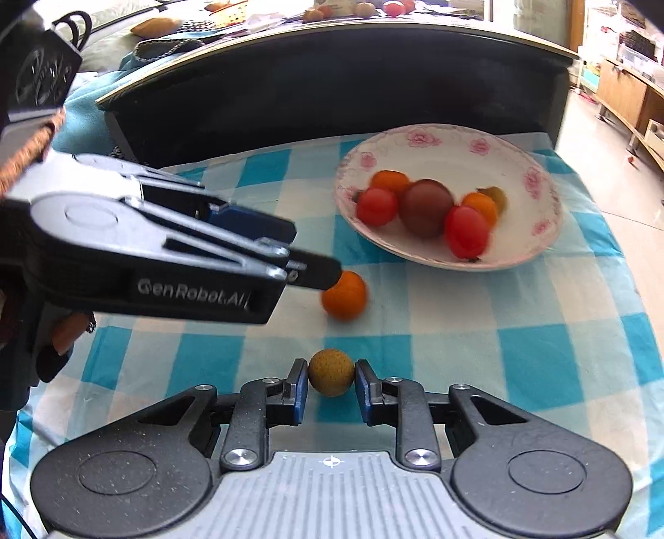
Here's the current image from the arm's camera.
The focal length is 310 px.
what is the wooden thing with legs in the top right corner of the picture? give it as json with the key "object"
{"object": "cabinet"}
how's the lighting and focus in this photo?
the scene is evenly lit and mostly in clear focus.
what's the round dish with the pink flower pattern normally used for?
serving or holding food
How far back from the lens is pixel <538, 333>?
In this image, the depth of pixel <538, 333> is roughly 16.9 centimeters.
